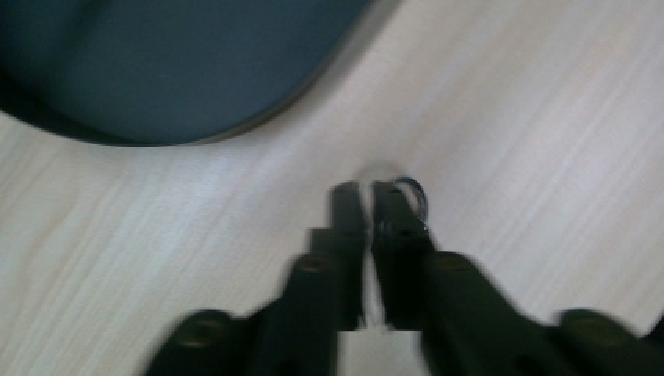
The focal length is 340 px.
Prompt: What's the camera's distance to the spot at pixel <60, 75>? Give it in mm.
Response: approximately 126 millimeters

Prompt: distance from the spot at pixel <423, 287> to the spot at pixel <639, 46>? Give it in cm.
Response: approximately 15.7 centimeters

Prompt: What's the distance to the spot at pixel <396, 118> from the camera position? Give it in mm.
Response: approximately 140 millimeters

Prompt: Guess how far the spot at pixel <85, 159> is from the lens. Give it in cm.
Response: approximately 13.0 centimeters

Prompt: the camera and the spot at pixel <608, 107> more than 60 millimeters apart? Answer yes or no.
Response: yes

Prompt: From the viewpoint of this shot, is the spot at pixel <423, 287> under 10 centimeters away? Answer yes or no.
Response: yes

